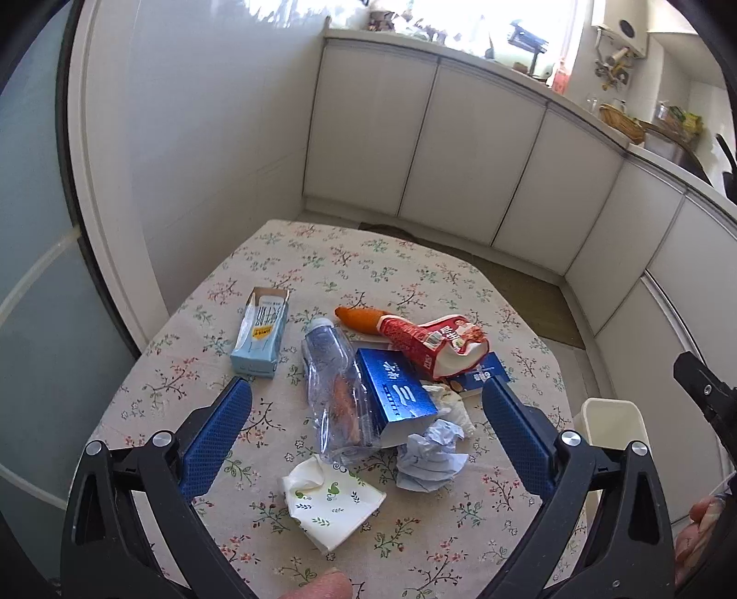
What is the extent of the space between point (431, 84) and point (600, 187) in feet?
2.493

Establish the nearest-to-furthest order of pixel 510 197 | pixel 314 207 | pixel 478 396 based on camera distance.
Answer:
1. pixel 478 396
2. pixel 510 197
3. pixel 314 207

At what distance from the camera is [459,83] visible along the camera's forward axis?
27.52 inches

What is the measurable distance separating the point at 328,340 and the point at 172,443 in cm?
24.6

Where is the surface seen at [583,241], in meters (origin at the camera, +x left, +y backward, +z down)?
(-0.916, -0.938, -0.257)

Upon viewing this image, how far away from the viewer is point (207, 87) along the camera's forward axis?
35.9 centimetres

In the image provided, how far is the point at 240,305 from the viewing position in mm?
379

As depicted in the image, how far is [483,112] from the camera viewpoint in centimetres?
74.7

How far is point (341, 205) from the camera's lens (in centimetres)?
111.9

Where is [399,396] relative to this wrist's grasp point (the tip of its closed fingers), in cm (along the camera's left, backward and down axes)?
(-3.0, -13.0, 5.6)

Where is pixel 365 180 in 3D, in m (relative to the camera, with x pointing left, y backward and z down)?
(0.012, -1.008, -0.457)

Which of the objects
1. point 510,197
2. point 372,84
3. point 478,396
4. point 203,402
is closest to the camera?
point 203,402

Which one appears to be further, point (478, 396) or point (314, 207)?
point (314, 207)

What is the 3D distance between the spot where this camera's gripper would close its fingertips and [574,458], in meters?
0.096

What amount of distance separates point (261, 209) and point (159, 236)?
418 mm

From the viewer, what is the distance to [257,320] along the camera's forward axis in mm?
339

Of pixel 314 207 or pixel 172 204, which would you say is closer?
pixel 172 204

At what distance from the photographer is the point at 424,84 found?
0.730m

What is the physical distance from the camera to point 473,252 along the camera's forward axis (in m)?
1.132

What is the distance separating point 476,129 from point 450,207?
1.064 feet

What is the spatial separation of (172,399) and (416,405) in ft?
0.885

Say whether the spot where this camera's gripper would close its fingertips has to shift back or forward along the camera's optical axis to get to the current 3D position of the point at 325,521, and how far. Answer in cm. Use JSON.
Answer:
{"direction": "forward", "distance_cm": 4.3}

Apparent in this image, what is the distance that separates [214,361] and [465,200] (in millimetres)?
979

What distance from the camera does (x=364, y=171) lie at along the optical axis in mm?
985

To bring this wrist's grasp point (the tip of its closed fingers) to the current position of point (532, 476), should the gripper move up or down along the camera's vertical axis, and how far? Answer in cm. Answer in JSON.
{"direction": "down", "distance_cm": 1.7}

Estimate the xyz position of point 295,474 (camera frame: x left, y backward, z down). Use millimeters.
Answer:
(63, -208, 150)

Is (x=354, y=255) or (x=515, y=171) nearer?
(x=354, y=255)
